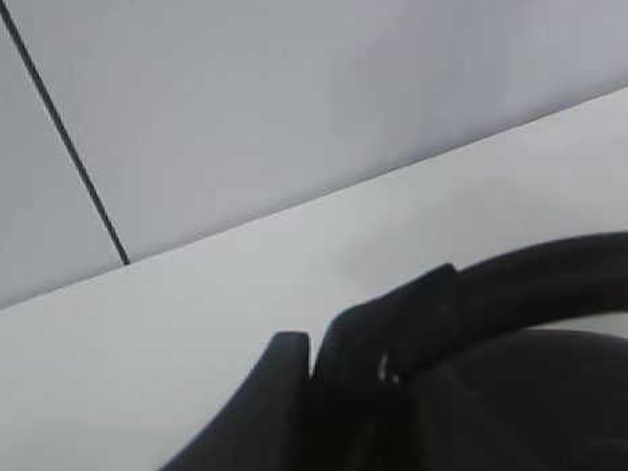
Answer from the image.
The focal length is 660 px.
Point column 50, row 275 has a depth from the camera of 38.8 centimeters.
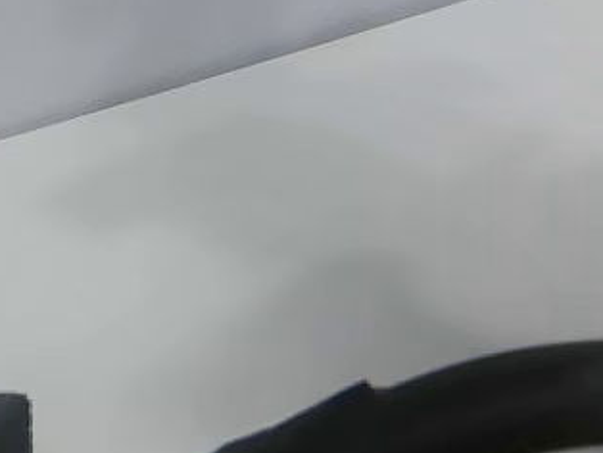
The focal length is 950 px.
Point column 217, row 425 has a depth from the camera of 30.1 centimeters.
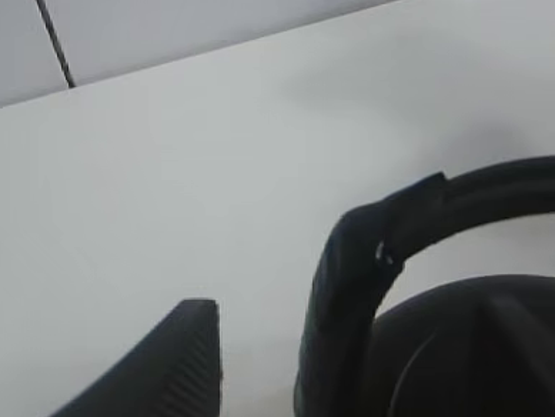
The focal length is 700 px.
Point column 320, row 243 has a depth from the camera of 32.9 centimeters.
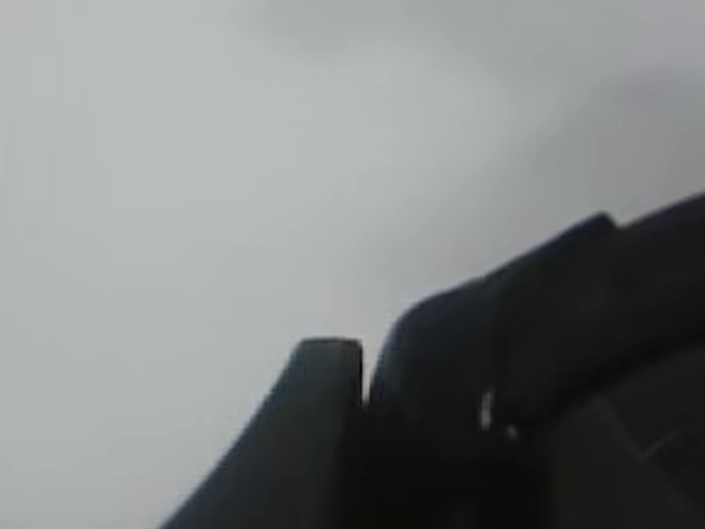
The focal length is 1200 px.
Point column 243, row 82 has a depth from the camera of 36.4 centimeters.
